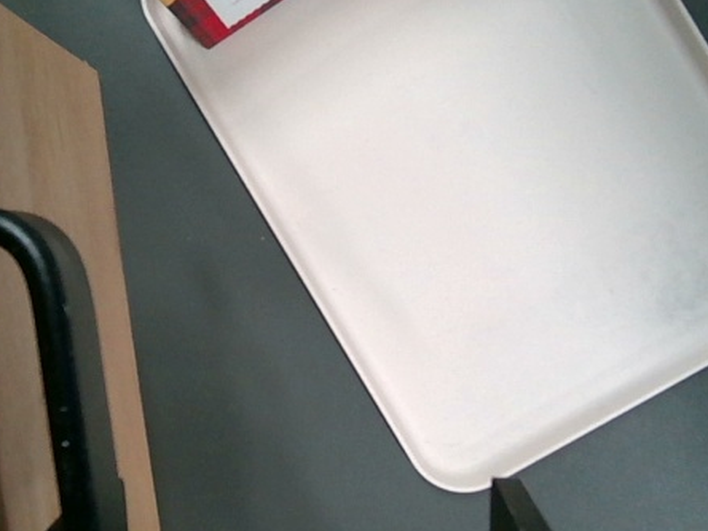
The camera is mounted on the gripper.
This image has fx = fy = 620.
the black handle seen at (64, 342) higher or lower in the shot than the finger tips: higher
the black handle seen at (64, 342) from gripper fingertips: 71 millimeters
